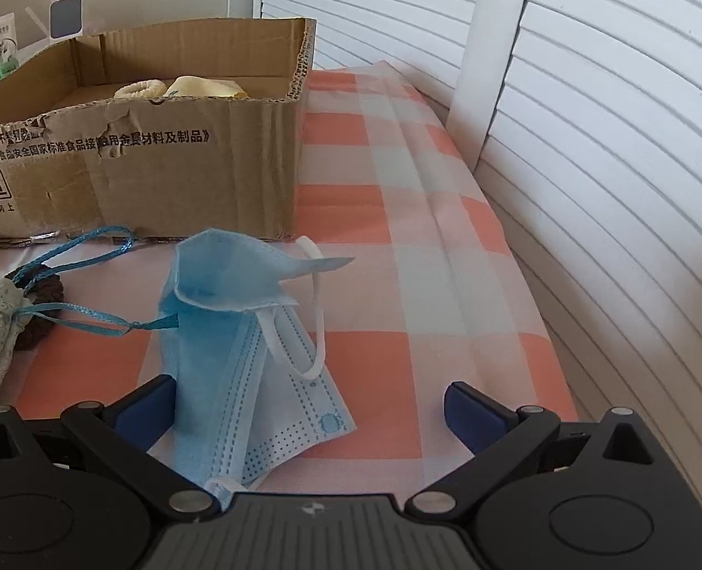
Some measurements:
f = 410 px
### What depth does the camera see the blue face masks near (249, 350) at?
I'd say 12.7 centimetres.

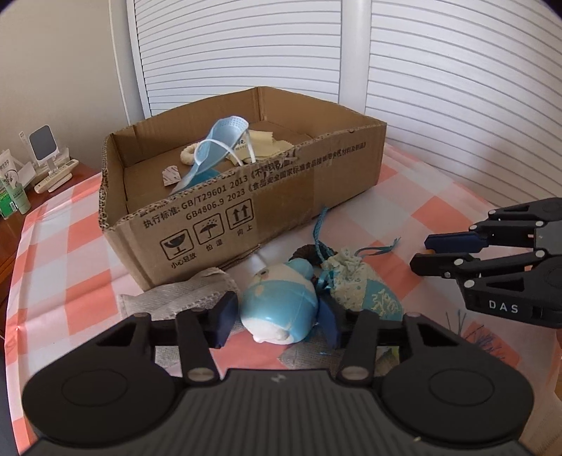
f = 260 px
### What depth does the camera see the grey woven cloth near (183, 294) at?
I'd say 16.0 centimetres.

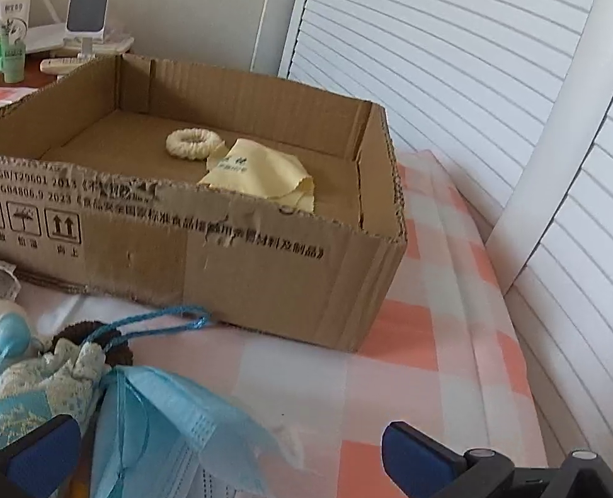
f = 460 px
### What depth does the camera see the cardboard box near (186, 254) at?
I'd say 21.9 centimetres.

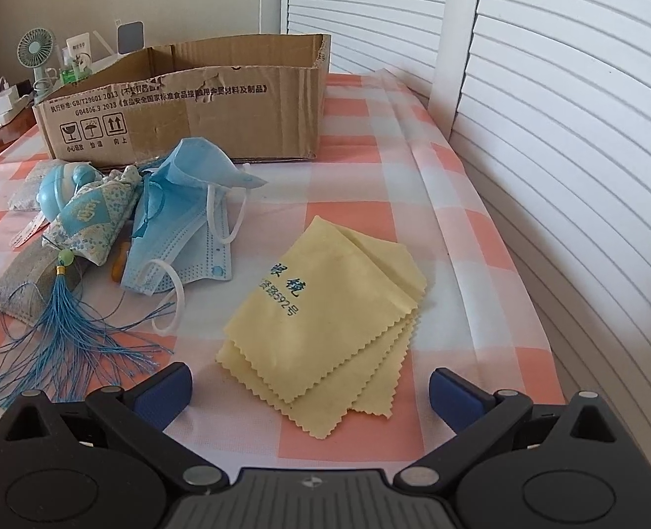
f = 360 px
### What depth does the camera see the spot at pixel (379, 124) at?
I'd say 35.1 centimetres.

